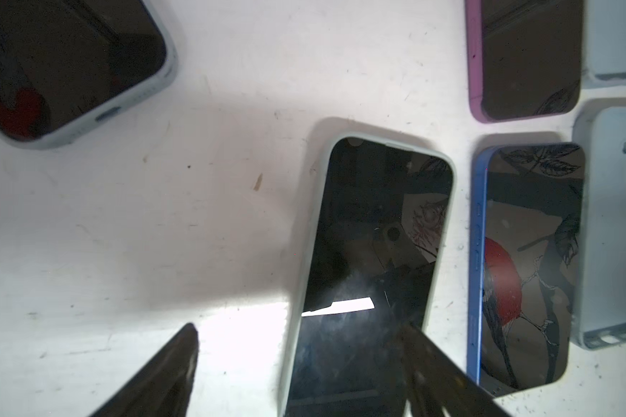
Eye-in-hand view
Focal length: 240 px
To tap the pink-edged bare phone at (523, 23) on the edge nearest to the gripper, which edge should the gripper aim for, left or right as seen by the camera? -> left
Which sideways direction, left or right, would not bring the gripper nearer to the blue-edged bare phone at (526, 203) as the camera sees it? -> left
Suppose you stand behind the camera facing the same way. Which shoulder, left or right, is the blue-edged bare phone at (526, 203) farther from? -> left
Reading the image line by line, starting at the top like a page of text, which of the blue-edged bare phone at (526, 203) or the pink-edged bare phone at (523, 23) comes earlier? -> the pink-edged bare phone
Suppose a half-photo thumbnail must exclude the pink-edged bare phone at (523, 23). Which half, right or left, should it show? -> left
